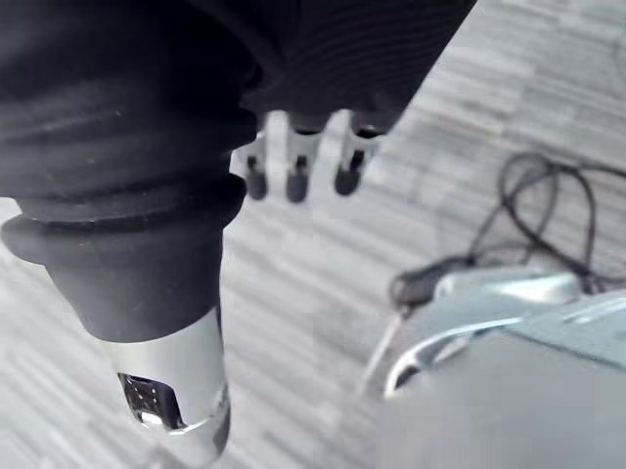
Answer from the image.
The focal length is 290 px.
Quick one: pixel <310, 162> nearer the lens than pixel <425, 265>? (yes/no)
Yes.
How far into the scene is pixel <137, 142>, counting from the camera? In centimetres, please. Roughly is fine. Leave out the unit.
4
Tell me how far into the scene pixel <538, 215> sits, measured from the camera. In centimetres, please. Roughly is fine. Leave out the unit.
48
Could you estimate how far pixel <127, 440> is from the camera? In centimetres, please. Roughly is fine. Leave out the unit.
79
